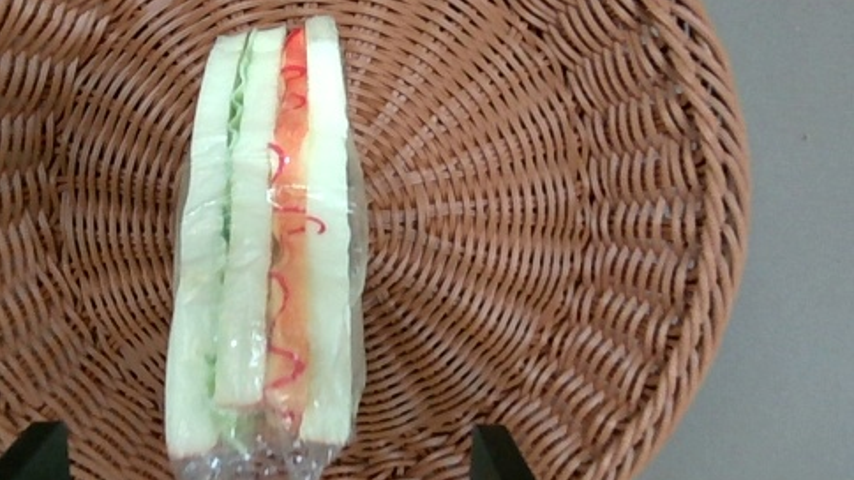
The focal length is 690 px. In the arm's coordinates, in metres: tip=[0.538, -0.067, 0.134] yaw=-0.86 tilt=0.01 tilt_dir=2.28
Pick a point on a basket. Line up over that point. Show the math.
Basket: pixel (542, 99)
Spot straight below the gripper: (277, 419)
Gap right in the image ≈ 0.097 m
Gap up in the image ≈ 0.079 m
Image right, in the arm's axes = (cos(yaw), sin(yaw)) = (cos(-0.86), sin(-0.86)) = (0.652, -0.758)
Image up, in the arm's axes = (-sin(yaw), cos(yaw)) = (0.758, 0.652)
Move = gap right · image right + gap up · image up = 0.097 · (0.652, -0.758) + 0.079 · (0.758, 0.652) = (0.123, -0.022) m
Target = tip + move = (0.538, -0.067) + (0.123, -0.022) = (0.661, -0.089) m
Length of the move = √(0.123² + (-0.022)²) = 0.125 m
Lined up before moving (within 0.02 m)? 0.125 ≥ 0.02, so no
